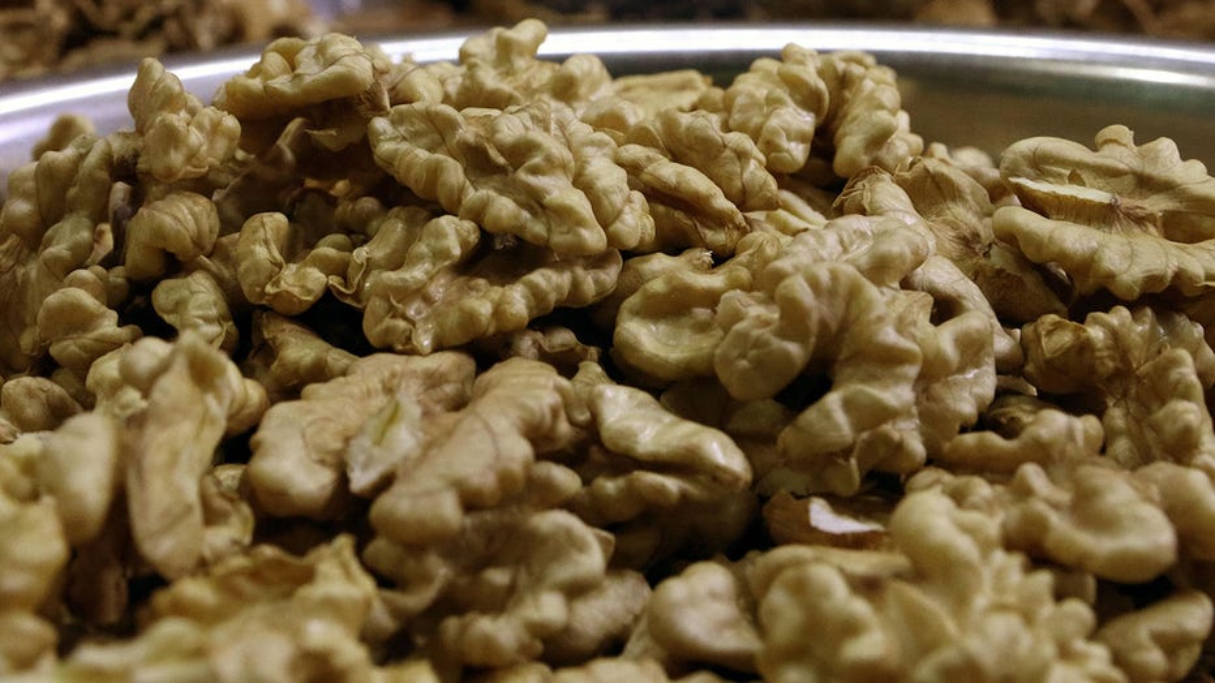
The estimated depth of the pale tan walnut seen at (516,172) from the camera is 16.7 centimeters.
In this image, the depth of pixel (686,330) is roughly 16.7 centimeters.
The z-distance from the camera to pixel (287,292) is 16.9 centimeters.
